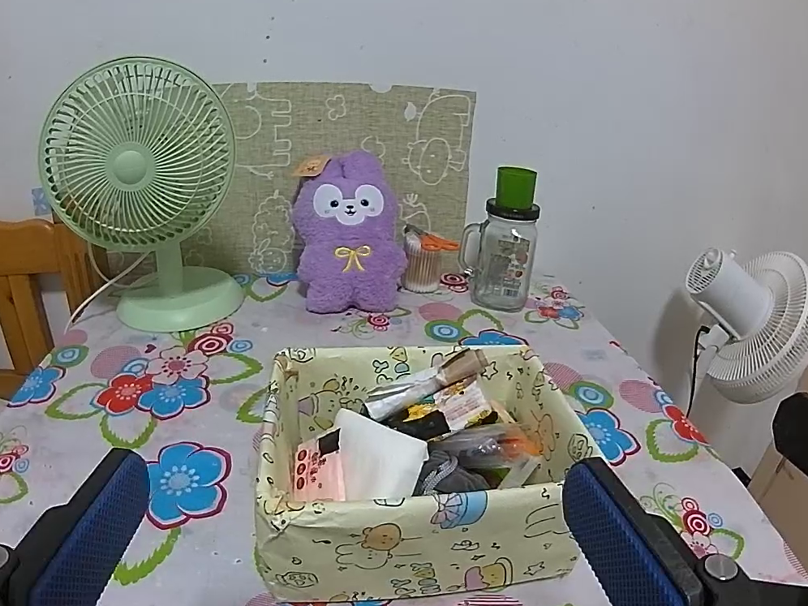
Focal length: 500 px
Prompt: If the green lid started tipping sideways toward the green desk fan, which side of the green lid, right or left as the camera sees it, would need a brace?
Response: left

Prompt: Is it accurate to tell a viewer of this photo that the green desk fan sits on the right side of the green lid?
Response: no

